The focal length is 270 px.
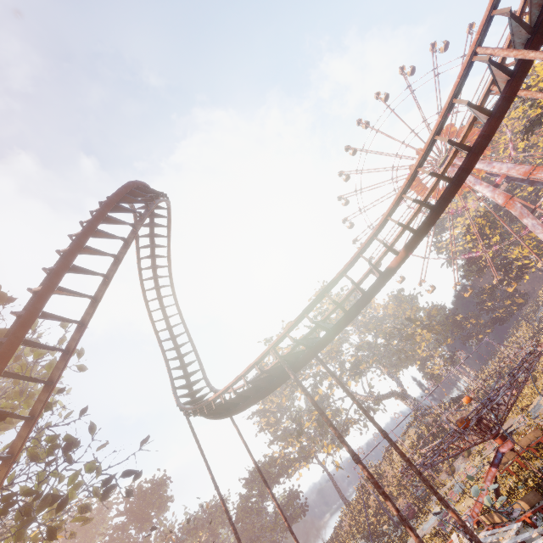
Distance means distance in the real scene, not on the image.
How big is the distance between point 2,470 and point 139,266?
1411 cm

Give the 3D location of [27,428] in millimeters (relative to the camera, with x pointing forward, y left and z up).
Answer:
(7469, 6710, -4330)

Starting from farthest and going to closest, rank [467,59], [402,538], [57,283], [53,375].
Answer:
1. [402,538]
2. [57,283]
3. [53,375]
4. [467,59]

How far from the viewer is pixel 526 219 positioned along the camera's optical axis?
121 feet

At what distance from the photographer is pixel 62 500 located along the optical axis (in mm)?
9227

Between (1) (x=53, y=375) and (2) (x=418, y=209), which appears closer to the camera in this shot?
(1) (x=53, y=375)

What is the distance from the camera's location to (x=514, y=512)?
970cm

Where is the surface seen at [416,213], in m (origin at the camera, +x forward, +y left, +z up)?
(9.90, -5.27, 2.12)

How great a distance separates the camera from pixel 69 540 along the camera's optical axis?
5509 centimetres

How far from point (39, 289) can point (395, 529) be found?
35282mm

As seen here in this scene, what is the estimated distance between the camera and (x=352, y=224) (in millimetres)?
60406

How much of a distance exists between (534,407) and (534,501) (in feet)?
61.2

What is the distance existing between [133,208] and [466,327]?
76.5m

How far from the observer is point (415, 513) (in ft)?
84.1

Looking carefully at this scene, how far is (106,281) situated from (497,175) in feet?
185

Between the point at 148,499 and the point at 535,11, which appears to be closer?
the point at 535,11

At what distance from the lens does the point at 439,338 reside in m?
67.9

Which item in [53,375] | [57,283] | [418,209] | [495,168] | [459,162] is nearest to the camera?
[53,375]

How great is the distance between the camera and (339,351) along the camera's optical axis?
4312 centimetres

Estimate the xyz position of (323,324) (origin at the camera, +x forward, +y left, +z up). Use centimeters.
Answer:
(957, -184, -187)

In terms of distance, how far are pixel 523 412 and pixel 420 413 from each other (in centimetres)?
2320

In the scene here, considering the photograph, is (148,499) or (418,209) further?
(148,499)

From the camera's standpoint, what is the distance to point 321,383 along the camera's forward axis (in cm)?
4247
